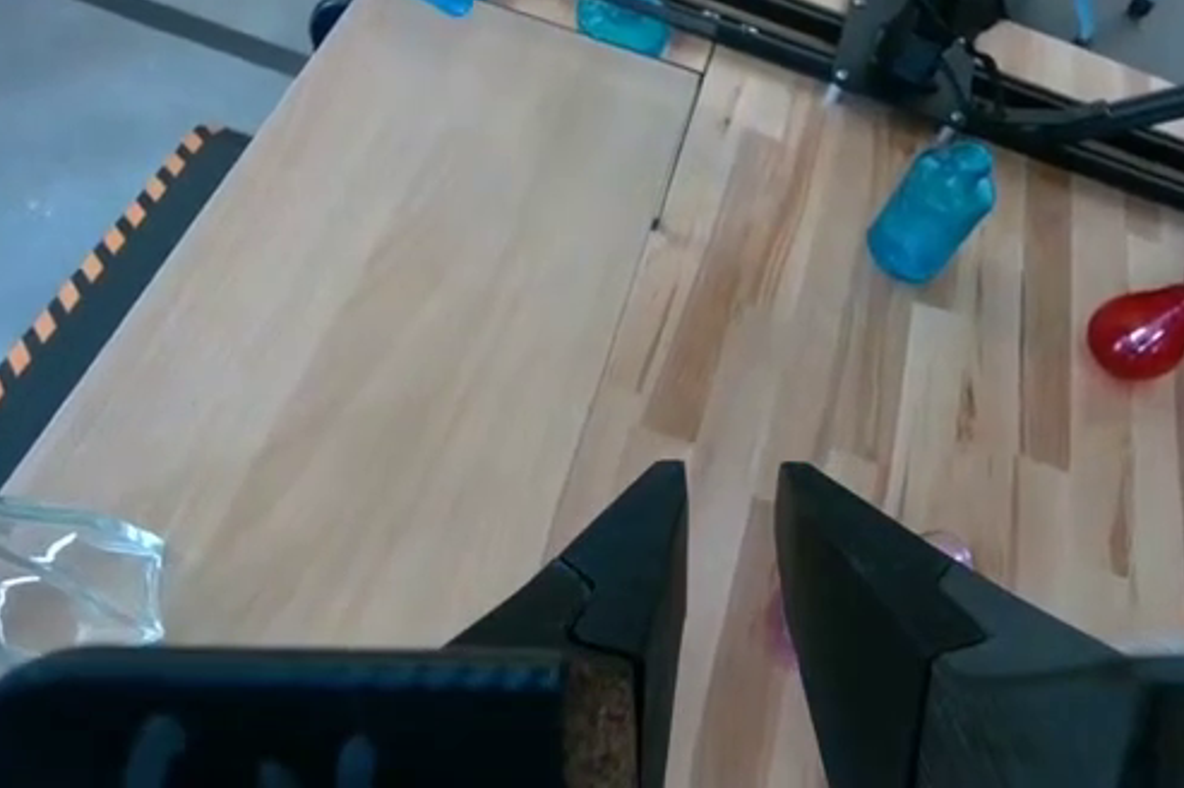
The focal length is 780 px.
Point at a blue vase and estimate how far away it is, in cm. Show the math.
Pixel: (940, 203)
Edge pixels: (892, 275), (978, 145)
Apparent span = sqrt((978 - 892)**2 + (275 - 145)**2) = 156 px
Actual span ~ 11.3 cm
Distance = focal length * actual span / apparent span = 780 * 11.3 / 156 = 56.5 cm
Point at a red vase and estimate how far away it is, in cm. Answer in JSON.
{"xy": [1141, 327], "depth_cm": 56.8}
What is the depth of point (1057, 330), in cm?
61.7
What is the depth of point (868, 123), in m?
0.685
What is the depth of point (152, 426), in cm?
30.3
